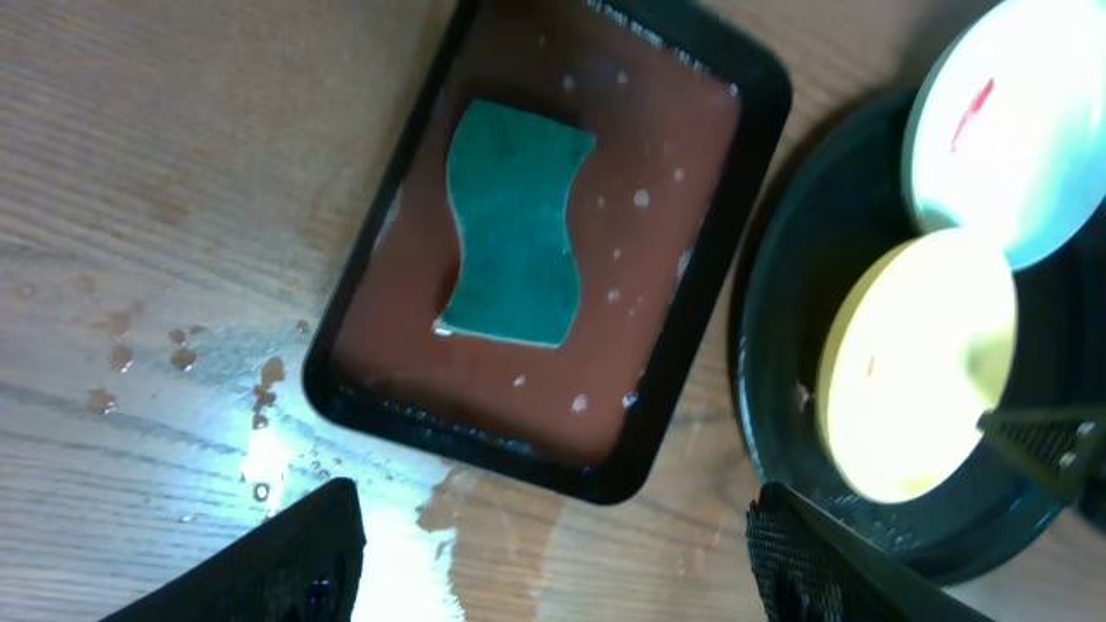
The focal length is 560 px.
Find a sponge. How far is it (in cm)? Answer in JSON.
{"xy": [510, 222], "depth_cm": 28.9}
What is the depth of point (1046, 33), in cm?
36.9
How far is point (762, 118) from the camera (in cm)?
34.3
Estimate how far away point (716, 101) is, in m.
0.347
